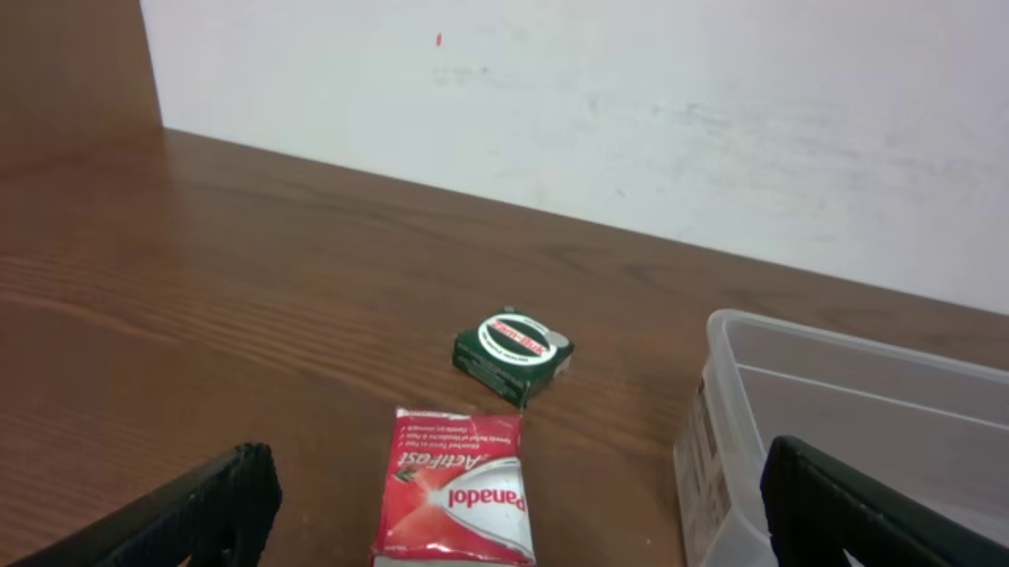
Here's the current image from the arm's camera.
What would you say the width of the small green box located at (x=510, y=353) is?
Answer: 6.1 cm
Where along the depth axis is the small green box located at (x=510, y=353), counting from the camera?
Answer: 34.3 cm
